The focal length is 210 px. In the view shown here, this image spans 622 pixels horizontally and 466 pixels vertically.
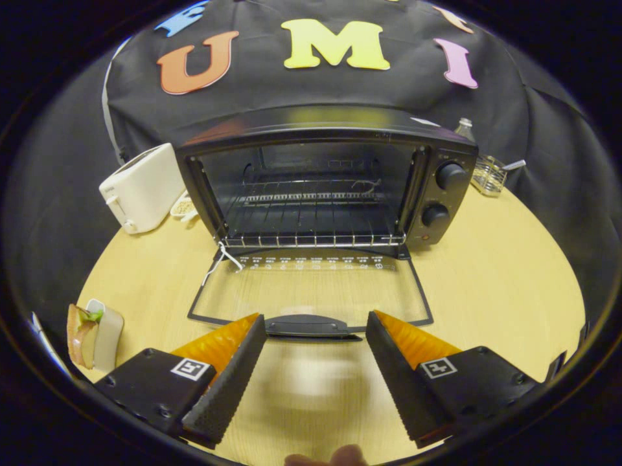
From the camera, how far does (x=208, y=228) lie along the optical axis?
26.1 cm

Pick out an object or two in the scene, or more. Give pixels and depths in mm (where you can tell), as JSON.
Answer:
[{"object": "lowered door", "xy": [311, 291], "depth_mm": 259}, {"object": "bench", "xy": [499, 278]}, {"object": "open toaster oven", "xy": [325, 181]}]

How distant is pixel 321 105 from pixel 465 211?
54.7 centimetres

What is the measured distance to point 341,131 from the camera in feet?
0.558

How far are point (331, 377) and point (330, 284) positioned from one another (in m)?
0.140

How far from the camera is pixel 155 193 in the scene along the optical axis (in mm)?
355

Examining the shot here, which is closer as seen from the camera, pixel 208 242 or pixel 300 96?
pixel 208 242

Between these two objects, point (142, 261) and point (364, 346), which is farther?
point (142, 261)

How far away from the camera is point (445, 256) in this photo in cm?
27.7

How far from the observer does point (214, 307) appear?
0.243m

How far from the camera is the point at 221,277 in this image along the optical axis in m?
0.283

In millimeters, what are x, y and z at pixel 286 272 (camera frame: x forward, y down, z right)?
(285, 64, -34)

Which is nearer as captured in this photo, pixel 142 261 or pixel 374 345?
pixel 374 345

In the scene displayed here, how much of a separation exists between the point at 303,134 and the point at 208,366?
208 millimetres

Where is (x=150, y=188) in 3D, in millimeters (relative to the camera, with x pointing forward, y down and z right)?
(336, -112, -344)

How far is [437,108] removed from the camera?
1.687 ft

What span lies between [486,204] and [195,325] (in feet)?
2.103

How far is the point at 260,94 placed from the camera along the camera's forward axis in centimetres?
50.2
